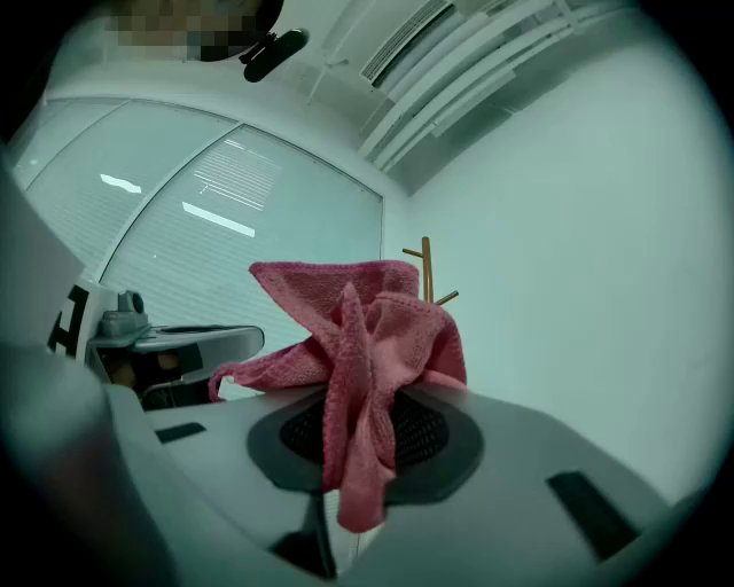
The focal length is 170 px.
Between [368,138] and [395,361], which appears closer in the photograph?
[395,361]

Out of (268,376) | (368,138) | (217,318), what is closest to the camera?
(268,376)

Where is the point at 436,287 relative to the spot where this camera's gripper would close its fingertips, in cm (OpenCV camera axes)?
(35.0, -7.3, 73.6)

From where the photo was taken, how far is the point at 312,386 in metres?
0.09

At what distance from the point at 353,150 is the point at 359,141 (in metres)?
0.20

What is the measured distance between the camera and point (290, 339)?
0.56m

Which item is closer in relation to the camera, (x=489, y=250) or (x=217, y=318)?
(x=217, y=318)

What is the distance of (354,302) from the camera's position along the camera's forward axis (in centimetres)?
9.5

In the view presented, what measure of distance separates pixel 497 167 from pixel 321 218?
0.94 meters

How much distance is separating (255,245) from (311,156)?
651mm

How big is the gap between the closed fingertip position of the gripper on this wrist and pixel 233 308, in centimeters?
57.0

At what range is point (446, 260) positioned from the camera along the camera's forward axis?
829 millimetres

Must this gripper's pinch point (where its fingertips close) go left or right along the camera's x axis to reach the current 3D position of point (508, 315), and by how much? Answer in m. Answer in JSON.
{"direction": "right", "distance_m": 0.510}

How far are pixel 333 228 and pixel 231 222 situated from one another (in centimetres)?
42.7

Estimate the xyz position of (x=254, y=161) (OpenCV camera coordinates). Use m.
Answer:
(-0.533, -0.606, 0.607)

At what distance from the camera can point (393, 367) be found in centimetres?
9.0

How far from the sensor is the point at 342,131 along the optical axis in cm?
103.1

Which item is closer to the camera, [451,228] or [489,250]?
[489,250]

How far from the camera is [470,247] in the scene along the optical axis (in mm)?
731

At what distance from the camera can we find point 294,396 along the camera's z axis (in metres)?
0.07

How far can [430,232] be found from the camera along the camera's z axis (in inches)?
38.34

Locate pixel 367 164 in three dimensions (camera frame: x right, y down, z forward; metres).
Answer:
(-0.007, -0.899, 1.071)

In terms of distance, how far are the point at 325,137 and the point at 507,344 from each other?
4.877ft

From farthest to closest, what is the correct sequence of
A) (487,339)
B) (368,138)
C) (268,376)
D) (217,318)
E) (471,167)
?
(368,138)
(471,167)
(487,339)
(217,318)
(268,376)

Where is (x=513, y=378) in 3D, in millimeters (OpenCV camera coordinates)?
(480, 292, 440)

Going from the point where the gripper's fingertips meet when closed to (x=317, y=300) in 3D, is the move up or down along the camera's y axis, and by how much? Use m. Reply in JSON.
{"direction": "up", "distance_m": 0.047}

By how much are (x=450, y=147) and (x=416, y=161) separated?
0.36 metres
